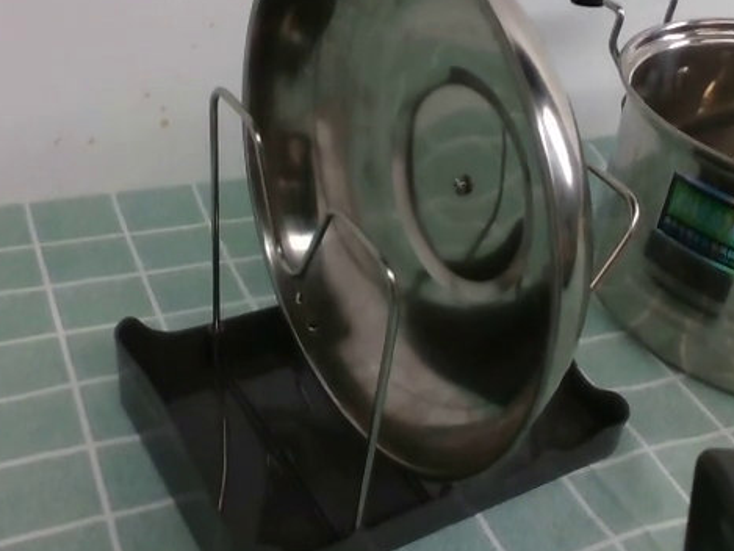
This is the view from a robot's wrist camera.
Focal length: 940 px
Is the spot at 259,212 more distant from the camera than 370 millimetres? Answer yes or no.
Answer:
Yes.
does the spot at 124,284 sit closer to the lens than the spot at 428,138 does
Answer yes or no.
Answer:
No.
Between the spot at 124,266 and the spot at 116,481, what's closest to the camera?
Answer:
The spot at 116,481.
